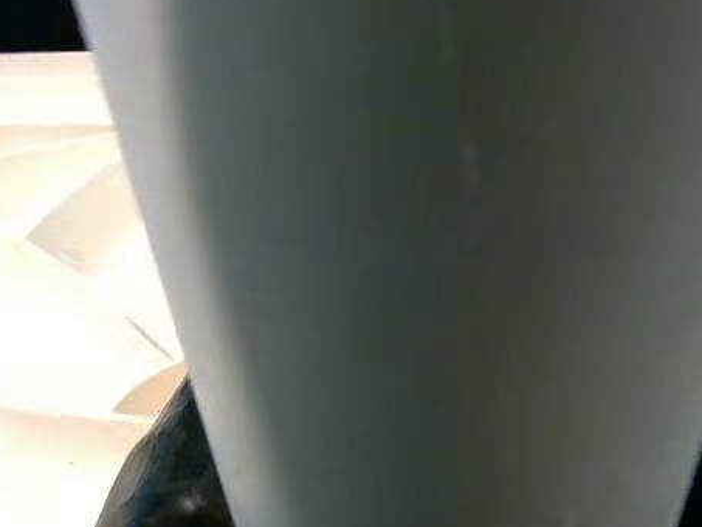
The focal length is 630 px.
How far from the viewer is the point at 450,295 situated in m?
0.051

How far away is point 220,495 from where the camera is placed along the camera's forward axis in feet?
0.209

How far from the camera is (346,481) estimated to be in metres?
0.060

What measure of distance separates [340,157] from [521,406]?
27mm

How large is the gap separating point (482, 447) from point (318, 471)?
0.015m

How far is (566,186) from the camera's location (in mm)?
48

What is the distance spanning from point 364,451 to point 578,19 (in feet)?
0.132

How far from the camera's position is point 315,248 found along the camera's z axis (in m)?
0.051

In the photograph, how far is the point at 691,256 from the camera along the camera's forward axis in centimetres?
6.0

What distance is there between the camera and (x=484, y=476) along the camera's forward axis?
58 mm

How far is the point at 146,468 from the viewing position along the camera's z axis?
65 mm

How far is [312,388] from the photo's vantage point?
56 mm

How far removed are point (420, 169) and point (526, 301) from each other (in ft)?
0.047

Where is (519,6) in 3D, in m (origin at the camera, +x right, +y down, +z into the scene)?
(0.012, -0.018, 0.043)

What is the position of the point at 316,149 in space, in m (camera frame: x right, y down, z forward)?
(-0.003, -0.009, 0.048)

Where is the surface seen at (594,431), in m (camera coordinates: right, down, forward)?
(0.023, 0.016, 0.059)

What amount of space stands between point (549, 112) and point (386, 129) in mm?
12
